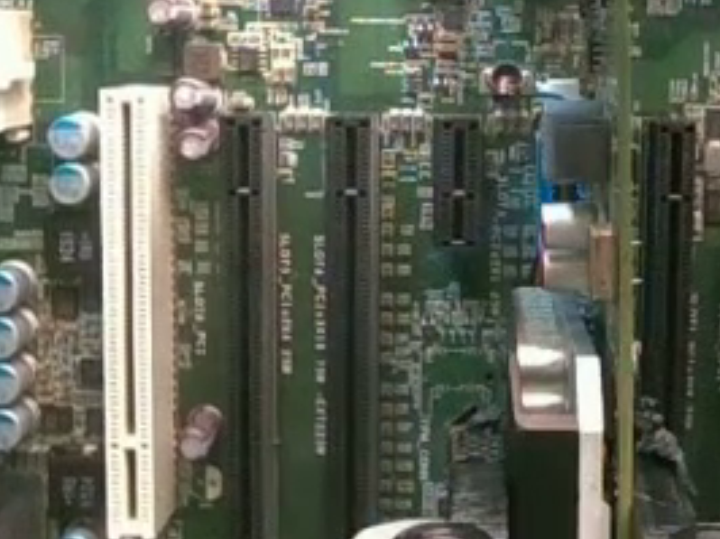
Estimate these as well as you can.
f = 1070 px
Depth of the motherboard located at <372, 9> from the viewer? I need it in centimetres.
20.5 centimetres.
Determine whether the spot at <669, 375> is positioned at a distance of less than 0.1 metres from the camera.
No.
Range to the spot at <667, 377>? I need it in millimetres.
211 millimetres.
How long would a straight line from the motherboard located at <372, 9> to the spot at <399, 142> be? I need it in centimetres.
2.7 centimetres.
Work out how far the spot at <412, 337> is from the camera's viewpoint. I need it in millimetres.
218 millimetres.
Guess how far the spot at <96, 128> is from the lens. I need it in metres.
0.213 metres.
